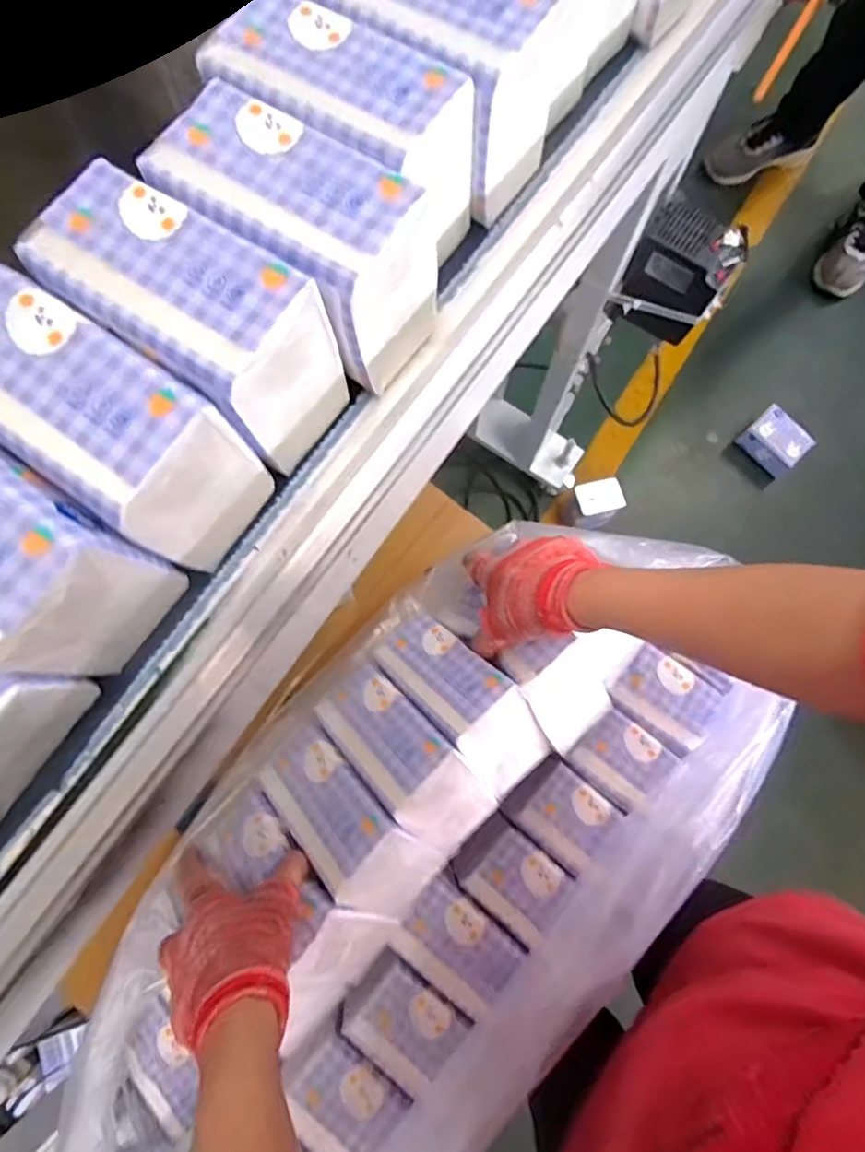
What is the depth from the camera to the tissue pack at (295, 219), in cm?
28.9
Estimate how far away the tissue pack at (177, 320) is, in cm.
27.6
